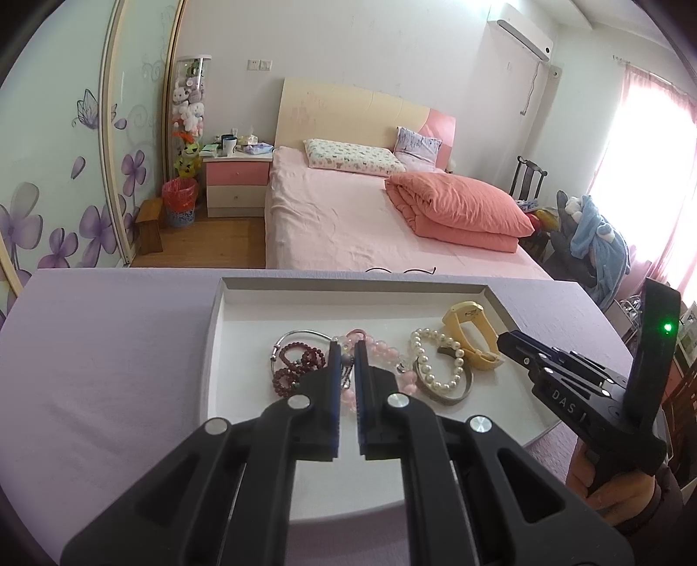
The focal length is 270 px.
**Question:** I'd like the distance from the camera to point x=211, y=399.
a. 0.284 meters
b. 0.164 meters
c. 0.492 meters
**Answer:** b

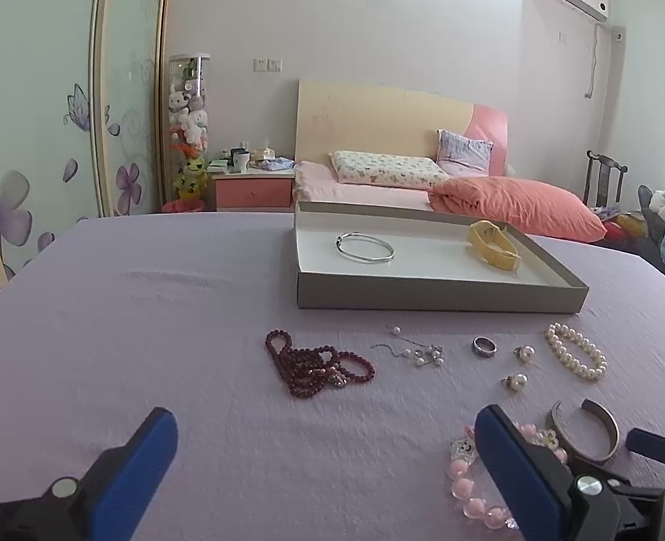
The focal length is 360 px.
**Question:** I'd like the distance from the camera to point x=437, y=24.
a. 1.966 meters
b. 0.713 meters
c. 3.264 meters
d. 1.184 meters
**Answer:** a

